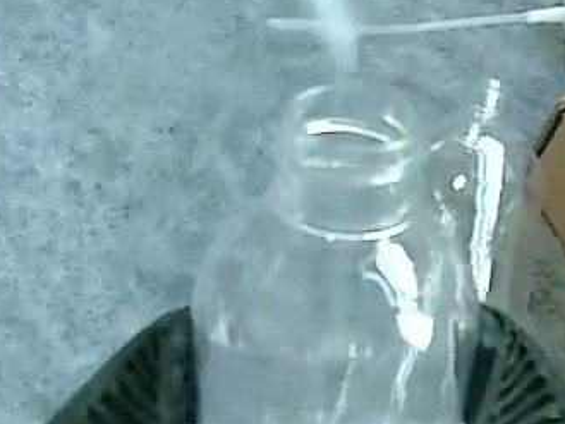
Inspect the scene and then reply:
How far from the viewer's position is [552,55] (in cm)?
25.9

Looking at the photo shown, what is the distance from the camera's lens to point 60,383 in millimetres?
208

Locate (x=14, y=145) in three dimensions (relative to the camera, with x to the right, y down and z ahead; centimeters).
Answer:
(-8.0, -2.0, 24.0)

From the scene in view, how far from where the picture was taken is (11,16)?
26.3cm

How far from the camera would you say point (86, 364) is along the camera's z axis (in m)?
0.210

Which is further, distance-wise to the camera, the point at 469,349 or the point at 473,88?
the point at 473,88

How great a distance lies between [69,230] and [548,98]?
0.515 feet

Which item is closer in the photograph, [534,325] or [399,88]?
[534,325]

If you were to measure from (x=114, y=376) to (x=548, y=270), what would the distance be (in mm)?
153

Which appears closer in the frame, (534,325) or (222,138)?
(534,325)

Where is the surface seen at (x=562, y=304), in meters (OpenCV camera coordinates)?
(0.081, 0.027, 0.219)

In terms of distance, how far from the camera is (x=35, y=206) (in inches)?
9.10

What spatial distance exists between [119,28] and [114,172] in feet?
0.181

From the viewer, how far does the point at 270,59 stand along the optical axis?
257 mm

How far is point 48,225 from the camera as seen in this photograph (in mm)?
229

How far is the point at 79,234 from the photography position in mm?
227

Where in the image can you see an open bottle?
(342, 217)

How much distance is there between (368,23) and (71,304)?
0.438ft
